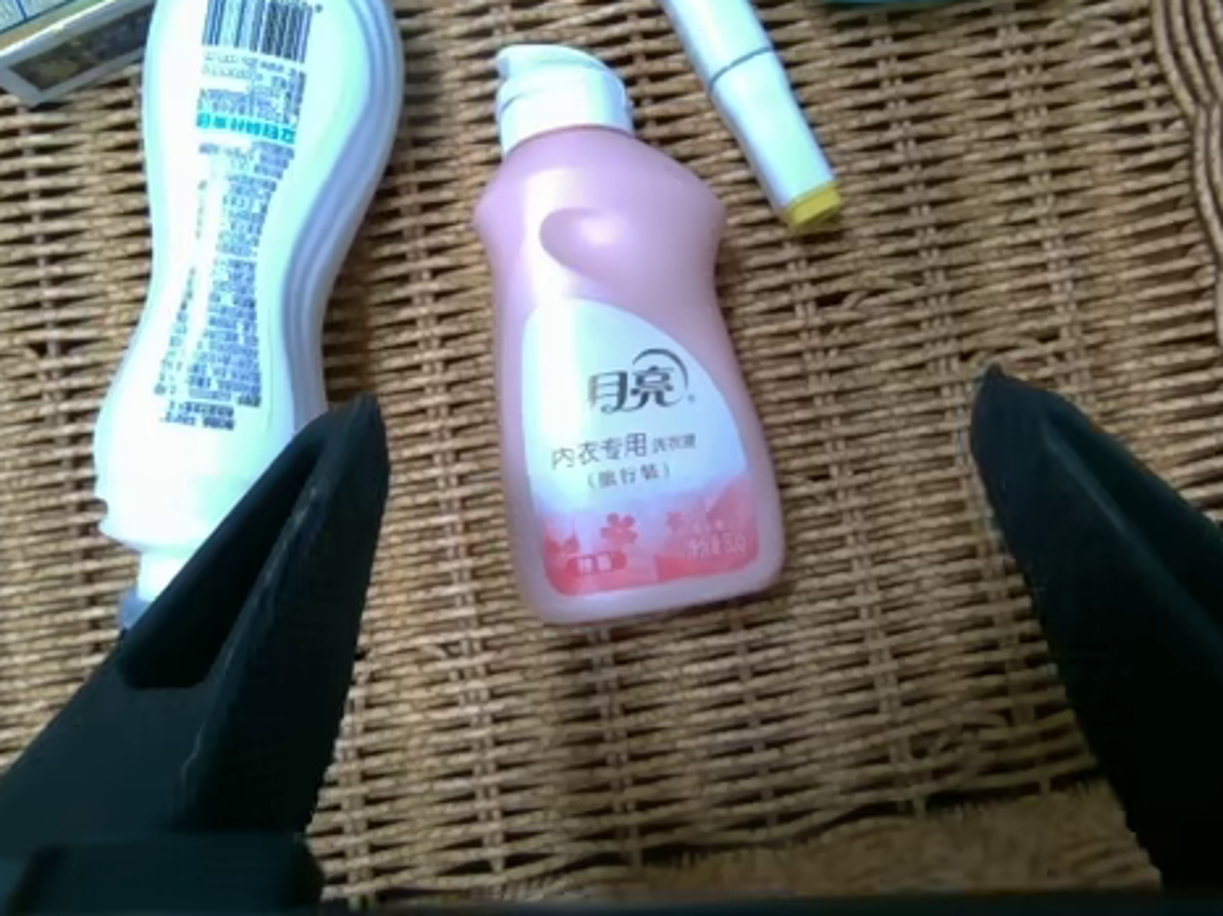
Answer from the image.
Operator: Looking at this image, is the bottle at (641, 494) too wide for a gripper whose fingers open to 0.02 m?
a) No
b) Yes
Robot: b
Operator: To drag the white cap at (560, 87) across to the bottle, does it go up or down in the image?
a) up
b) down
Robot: b
